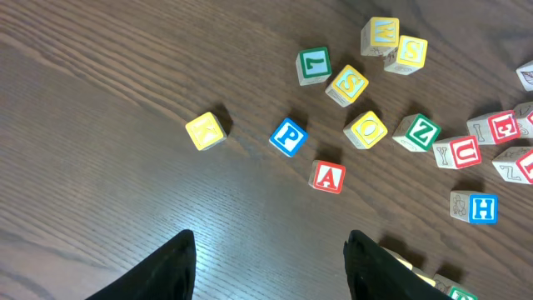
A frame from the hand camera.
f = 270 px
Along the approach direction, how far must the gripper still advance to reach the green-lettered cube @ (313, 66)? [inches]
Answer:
The green-lettered cube @ (313, 66) lies ahead of the gripper tips, along the gripper axis, by 9in.
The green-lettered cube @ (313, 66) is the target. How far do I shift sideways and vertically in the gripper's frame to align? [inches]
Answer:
The sideways and vertical offset from the gripper's axis to the green-lettered cube @ (313, 66) is 2in right and 1in up.
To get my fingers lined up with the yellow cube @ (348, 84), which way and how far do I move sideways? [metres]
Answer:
Measured sideways from the fingers, the position of the yellow cube @ (348, 84) is 0.08m right.
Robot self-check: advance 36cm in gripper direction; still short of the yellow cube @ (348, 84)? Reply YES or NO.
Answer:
NO
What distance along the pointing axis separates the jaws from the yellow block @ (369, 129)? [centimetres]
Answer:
The forward distance from the fingertips along the gripper's pointing direction to the yellow block @ (369, 129) is 19cm.
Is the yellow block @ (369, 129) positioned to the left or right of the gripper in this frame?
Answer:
Aligning the TCP with the yellow block @ (369, 129) requires a shift to the right.
